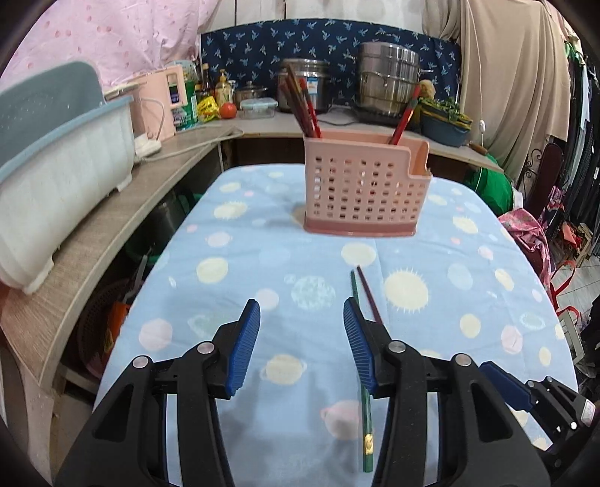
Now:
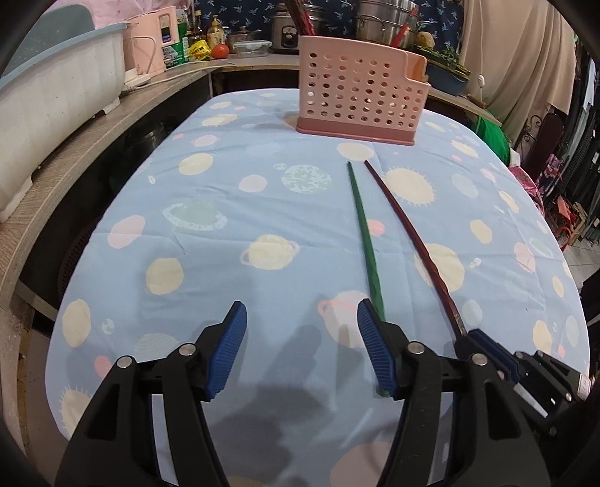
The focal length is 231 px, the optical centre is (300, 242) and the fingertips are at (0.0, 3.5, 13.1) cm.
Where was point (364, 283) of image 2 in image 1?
[357, 395]
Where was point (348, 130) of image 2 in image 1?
[353, 228]
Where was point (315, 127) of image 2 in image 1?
[321, 226]
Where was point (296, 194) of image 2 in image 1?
[304, 311]
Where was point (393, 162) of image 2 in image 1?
[393, 264]
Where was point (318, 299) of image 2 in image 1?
[321, 407]
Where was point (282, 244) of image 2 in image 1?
[292, 362]
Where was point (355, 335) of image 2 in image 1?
[350, 428]
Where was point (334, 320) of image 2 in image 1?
[333, 421]
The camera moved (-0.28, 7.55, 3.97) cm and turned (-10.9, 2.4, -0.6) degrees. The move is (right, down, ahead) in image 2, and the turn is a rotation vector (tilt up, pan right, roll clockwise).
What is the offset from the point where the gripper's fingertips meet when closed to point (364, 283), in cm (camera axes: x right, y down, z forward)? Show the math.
Same point in image 1: (357, 395)
Lens distortion: too large to triangulate
Depth by eye ~ 16.5 cm
Right of the camera = (x - centre x) * depth / focal length = (364 - 300) * 16.5 / 231 = 4.6 cm
Down from the camera = (y - centre y) * depth / focal length = (283 - 242) * 16.5 / 231 = 2.9 cm
Offset = (right, down, depth) - fingertips = (4.6, 2.9, 16.5) - (0.0, 3.5, 13.1) = (4.6, -0.6, 3.4) cm
Between the fingers? no
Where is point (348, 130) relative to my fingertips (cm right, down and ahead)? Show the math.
Same point in image 1: (353, 228)
Lens distortion: too large to triangulate
Depth by eye ~ 29.7 cm
Right of the camera ~ 6.9 cm
Down from the camera ~ -16.0 cm
Offset = (right, down, depth) - fingertips = (6.9, -16.0, 29.7) - (0.0, 3.5, 13.1) = (6.9, -19.5, 16.6) cm
Between the fingers? no
